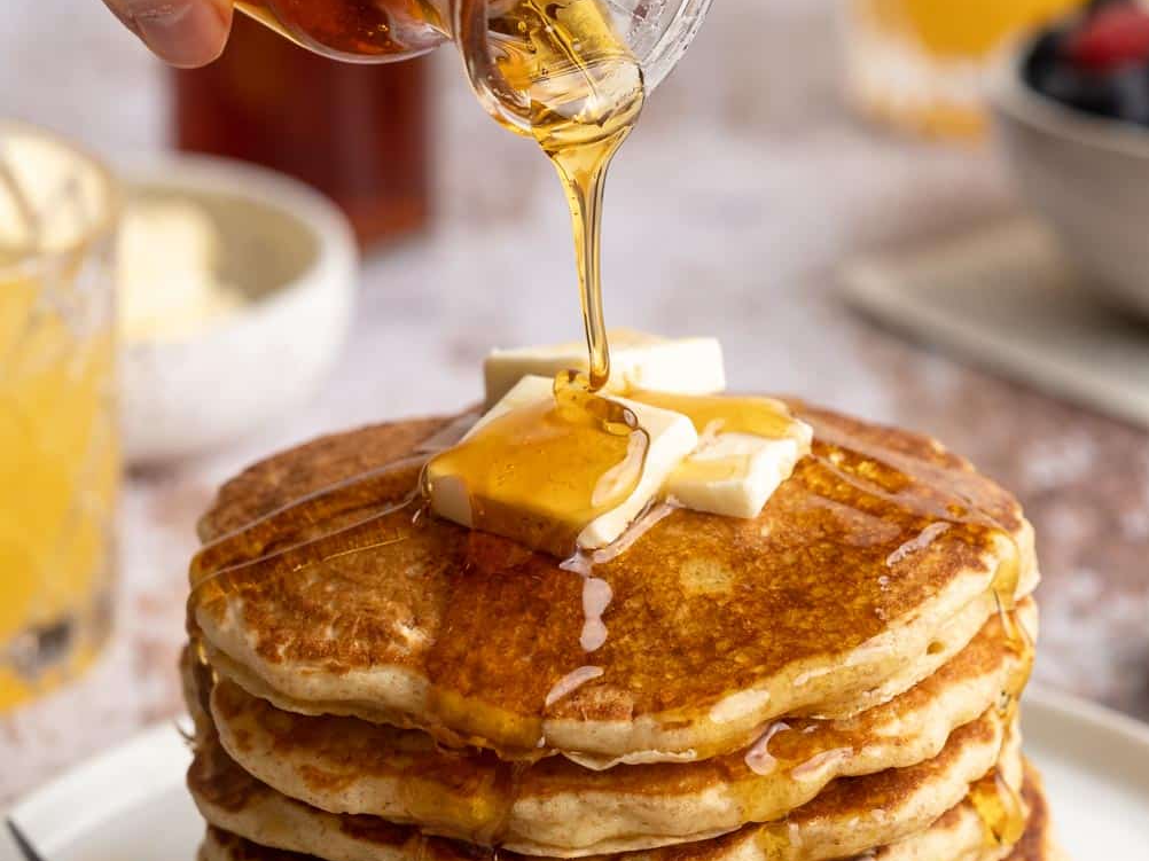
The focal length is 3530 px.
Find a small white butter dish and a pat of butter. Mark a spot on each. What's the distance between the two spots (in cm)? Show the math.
Small white butter dish: pixel (265, 313), depth ≈ 58.8 cm
Pat of butter: pixel (552, 482), depth ≈ 43.1 cm
Difference in the image plane ≈ 6.4 cm
Depth difference = 58.8 - 43.1 = 15.7 cm
Distance = sqrt(difference in the image plane^2 + depth difference^2) = sqrt(6.4^2 + 15.7^2) = 17.0 cm
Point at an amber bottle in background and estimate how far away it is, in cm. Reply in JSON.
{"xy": [317, 125], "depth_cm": 66.0}
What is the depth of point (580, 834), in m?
0.42
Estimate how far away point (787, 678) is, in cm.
41.8
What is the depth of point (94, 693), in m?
0.54
